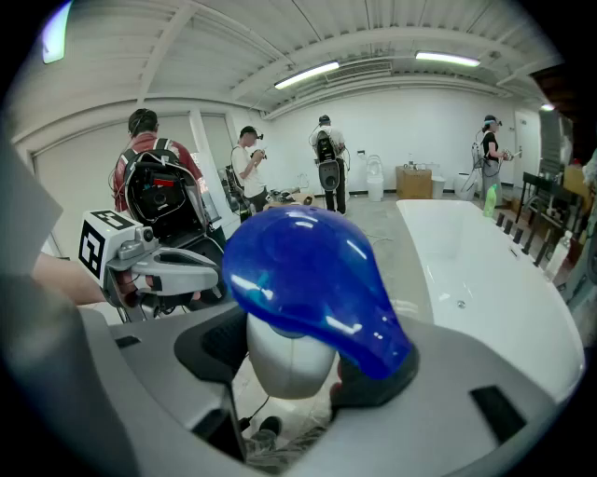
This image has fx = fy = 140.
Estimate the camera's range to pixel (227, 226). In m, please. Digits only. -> 2.60
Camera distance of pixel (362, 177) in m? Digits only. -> 3.26
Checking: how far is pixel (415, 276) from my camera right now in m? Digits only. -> 0.53
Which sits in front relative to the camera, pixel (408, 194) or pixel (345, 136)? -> pixel (408, 194)
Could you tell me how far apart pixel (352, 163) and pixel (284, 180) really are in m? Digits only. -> 2.00
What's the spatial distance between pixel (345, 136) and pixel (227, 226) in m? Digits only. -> 3.43
